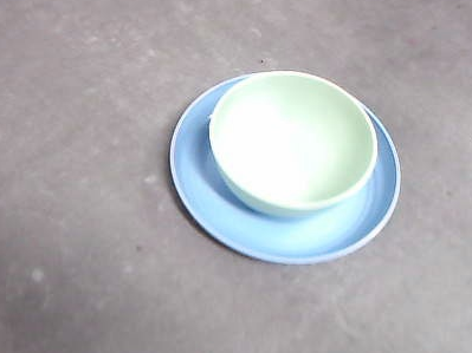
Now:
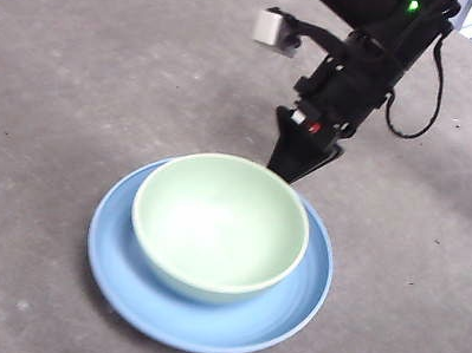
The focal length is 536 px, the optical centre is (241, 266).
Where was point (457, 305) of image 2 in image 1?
out of view
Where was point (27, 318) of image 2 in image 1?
[48, 288]
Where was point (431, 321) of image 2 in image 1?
[470, 236]
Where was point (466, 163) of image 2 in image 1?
out of view
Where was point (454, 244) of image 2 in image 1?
out of view
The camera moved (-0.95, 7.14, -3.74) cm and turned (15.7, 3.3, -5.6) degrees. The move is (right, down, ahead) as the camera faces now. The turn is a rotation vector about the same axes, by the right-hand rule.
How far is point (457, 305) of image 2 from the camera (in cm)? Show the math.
Match in image 1: out of view, so can't triangulate
Depth ≈ 53.8 cm
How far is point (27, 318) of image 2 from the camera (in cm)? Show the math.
Match in image 1: (48, 288)
Lens distortion: small
With the camera's turn undone = (48, 288) rotated by (-15.7, -3.3, 5.6) degrees = (-7, 420)
Parallax in y = 420 − 318 = 102 px
Pixels from centre = 420 − 266 = 154 px
Depth = (focal length × move down − pixels from centre × move ahead) / parallax = (536 × 7.14 − 154 × (-3.74)) / 102 = (3827.04 − (-575.96)) / 102 = 4403 / 102 = 43.2 cm
